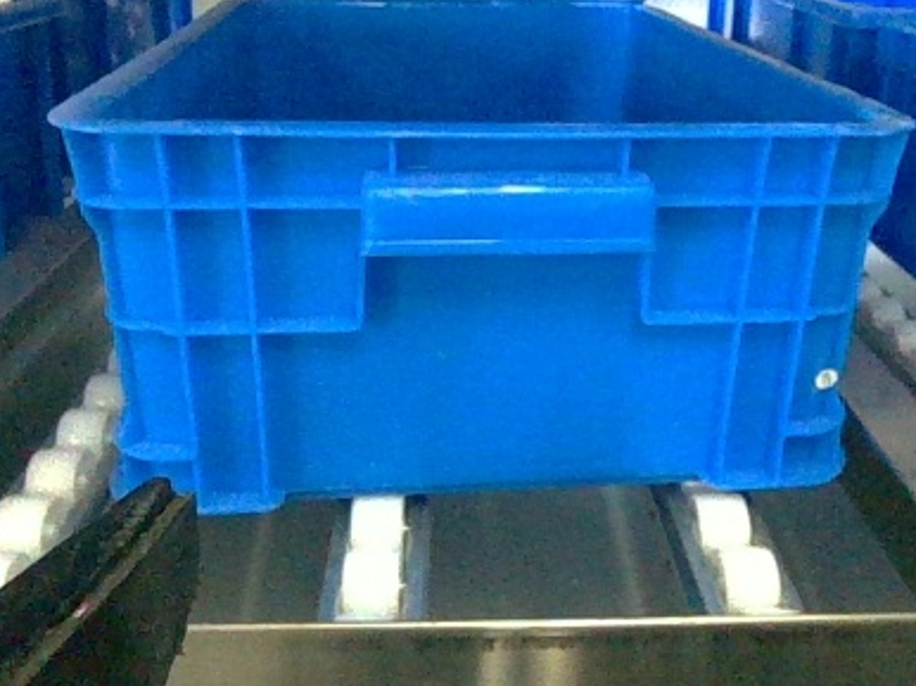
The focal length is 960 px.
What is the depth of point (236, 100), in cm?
63.9
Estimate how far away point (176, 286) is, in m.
0.340
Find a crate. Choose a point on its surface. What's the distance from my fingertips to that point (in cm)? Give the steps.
Where the fingertips would meet: pixel (599, 490), depth ≈ 10.0 cm
Crate: pixel (499, 300), depth ≈ 36.2 cm
Forward = object depth - fingertip depth = 36.2 - 10.0 = 26.2 cm
Right of the fingertips ≈ -1.5 cm
Down from the fingertips ≈ -1.3 cm
Straight-line distance = √(forward² + right² + down²) = √(26.2² + (-1.5)² + (-1.3)²) = 26.3 cm
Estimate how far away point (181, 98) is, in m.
0.485
